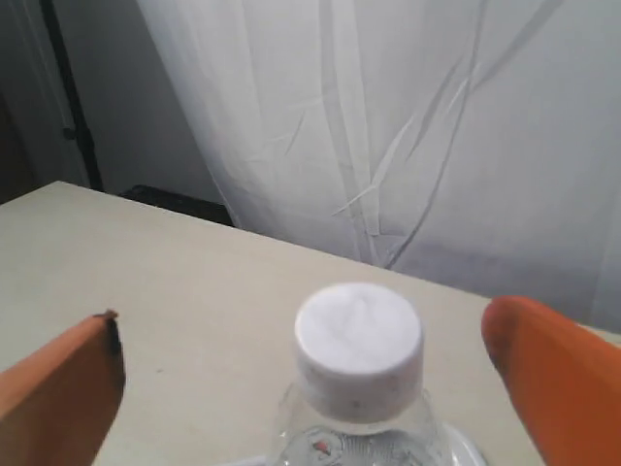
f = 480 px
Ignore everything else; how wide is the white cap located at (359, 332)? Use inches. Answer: 1.4 in
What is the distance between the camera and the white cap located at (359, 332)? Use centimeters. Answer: 13.6 cm
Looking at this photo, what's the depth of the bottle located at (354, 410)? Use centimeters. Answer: 13.0 cm
